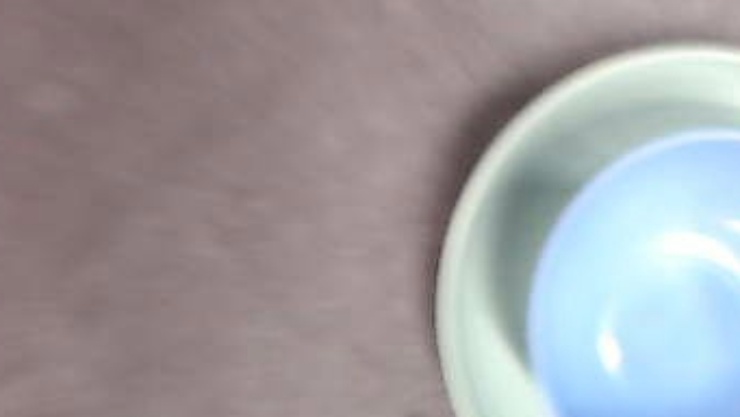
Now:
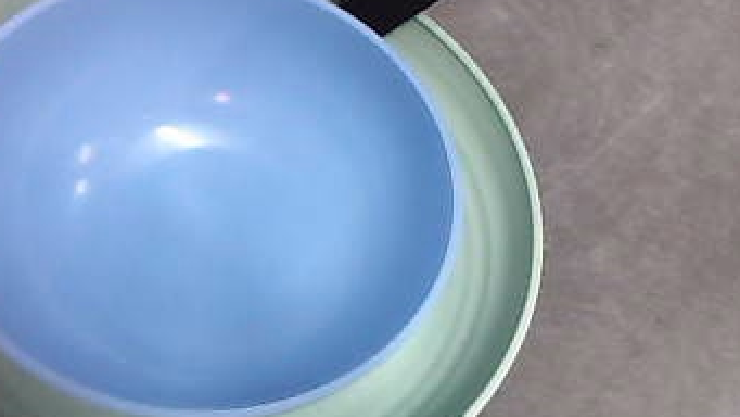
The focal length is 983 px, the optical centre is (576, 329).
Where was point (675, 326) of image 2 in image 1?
out of view
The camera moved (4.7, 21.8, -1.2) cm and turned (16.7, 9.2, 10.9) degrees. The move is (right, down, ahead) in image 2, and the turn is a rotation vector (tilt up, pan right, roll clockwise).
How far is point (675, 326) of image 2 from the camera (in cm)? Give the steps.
Same point in image 1: out of view, so can't triangulate
Depth by eye ≈ 37.1 cm
